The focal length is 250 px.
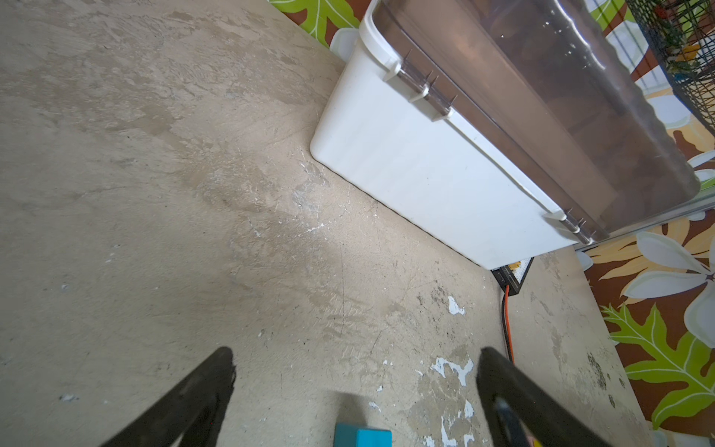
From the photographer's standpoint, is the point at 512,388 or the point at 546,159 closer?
the point at 512,388

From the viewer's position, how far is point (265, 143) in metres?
0.254

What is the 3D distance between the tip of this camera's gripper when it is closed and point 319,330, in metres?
0.120

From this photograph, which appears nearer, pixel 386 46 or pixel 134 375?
pixel 134 375

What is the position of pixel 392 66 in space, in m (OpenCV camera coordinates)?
(0.026, -0.102, 0.178)

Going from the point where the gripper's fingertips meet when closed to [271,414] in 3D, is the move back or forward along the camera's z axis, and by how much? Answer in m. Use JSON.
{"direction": "forward", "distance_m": 0.071}

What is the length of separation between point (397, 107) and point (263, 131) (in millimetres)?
141

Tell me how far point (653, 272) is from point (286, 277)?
87.9 centimetres

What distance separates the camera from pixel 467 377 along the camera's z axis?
274 mm

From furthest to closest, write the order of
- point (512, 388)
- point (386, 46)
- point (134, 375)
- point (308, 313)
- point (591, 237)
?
1. point (591, 237)
2. point (308, 313)
3. point (386, 46)
4. point (134, 375)
5. point (512, 388)

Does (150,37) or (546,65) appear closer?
(546,65)

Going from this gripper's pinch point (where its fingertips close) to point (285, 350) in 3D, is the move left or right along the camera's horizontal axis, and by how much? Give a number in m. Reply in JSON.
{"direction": "left", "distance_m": 0.051}

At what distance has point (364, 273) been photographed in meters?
0.255

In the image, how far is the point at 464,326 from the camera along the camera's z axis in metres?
0.306

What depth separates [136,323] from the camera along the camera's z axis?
0.147 m

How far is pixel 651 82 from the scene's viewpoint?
0.422 m

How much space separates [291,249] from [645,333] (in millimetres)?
839

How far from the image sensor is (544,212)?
259 mm

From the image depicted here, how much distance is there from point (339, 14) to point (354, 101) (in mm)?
289

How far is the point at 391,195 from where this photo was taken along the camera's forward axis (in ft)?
0.952

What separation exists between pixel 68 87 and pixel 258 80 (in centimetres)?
15.5

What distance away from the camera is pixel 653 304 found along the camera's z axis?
588 mm

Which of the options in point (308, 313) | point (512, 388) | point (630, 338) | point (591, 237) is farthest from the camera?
point (630, 338)

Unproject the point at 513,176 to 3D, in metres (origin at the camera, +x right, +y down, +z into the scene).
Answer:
(0.144, -0.038, 0.230)

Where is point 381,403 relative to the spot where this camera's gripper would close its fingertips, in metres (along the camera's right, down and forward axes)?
(0.022, 0.091, 0.115)

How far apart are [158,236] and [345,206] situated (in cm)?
16.5

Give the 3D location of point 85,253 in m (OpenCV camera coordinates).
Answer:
(-0.159, 0.018, 0.148)
